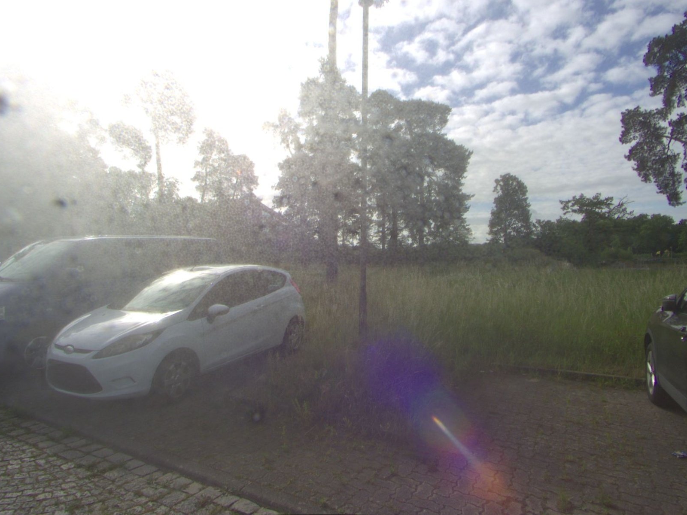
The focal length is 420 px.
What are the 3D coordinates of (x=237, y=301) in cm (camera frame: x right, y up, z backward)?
(-157, -63, -616)

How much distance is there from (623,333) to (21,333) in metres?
8.62

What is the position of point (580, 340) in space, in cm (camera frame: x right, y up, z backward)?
(361, -122, -663)

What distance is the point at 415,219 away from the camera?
55423 mm

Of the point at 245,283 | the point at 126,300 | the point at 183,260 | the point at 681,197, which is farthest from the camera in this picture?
the point at 681,197

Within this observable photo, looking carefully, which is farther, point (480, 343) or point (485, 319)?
point (485, 319)

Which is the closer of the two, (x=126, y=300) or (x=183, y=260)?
(x=126, y=300)

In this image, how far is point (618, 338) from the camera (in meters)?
6.41

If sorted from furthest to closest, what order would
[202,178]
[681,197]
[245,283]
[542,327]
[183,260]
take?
[202,178] → [681,197] → [183,260] → [542,327] → [245,283]

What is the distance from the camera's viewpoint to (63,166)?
27.4 m

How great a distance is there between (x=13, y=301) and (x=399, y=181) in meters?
53.2

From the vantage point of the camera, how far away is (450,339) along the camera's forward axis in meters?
6.04

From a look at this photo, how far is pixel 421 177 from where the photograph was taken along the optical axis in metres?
48.2

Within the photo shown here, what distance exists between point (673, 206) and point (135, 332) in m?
46.4

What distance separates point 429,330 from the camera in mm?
5285

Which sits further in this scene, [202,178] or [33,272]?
[202,178]

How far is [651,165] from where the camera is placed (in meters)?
40.1

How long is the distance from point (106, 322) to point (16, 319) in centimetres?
173

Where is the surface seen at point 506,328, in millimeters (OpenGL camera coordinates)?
(2659, -1127, -7071)

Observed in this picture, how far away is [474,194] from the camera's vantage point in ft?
153

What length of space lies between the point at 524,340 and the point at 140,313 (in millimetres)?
5632

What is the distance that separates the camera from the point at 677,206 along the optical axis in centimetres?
3846

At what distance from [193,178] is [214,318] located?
218 feet
